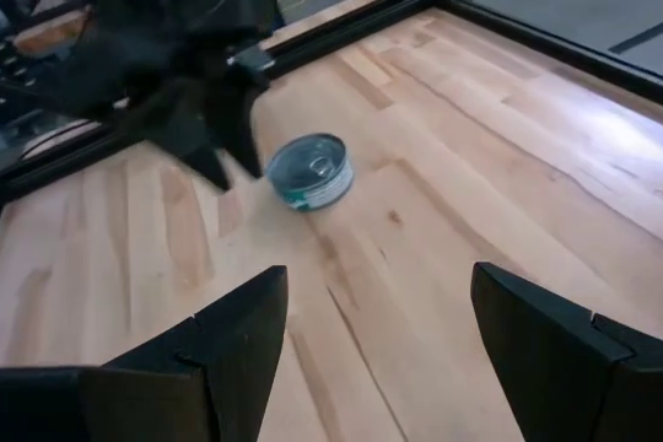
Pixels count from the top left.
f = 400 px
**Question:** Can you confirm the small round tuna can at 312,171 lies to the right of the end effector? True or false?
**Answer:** False

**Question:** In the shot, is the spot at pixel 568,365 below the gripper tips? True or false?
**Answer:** True

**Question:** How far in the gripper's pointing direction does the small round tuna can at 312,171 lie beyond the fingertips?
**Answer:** 28.3 cm

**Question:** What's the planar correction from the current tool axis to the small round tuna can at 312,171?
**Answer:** Left: 4.8 cm; down: 3.7 cm

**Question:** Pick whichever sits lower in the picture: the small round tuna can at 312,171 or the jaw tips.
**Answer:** The jaw tips

